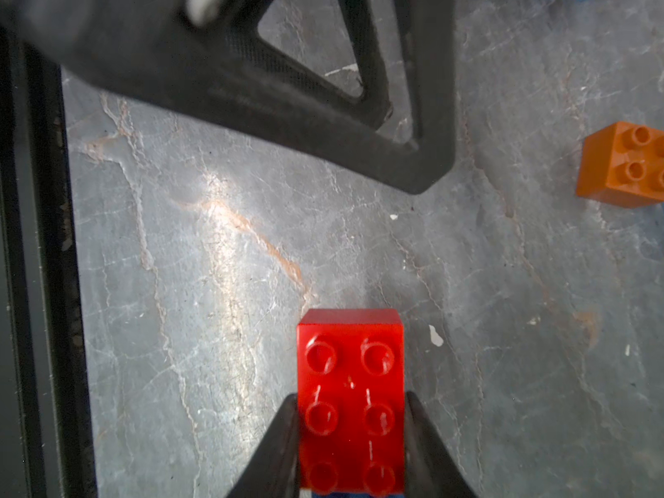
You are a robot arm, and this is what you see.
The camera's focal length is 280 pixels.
Estimate the real-world distance between the red brick at x=351, y=358 and pixel x=486, y=458. Use a full sentence.
Measured point to point, the red brick at x=351, y=358 and pixel x=486, y=458 are 12.4 centimeters apart.

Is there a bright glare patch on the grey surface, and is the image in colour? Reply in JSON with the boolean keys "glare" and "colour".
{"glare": true, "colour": true}

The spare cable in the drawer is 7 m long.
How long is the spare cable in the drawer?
7 m

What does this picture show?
A gripper's dark fingers hold a red studded toy brick over a grey, cracked-looking surface, with an orange brick off to the right and a black frame-like part overhead.

Tell me the distance from the viewpoint to pixel x=130, y=172. Use a full sentence.
The estimated depth of pixel x=130, y=172 from the camera is 16.0 centimeters.

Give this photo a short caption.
Toy brick held in a gripper

Who's farther from the camera here, the red brick at x=351, y=358 or pixel x=516, y=382? Use a full sentence.
When the red brick at x=351, y=358 and pixel x=516, y=382 are compared by camera distance, the farther is pixel x=516, y=382.

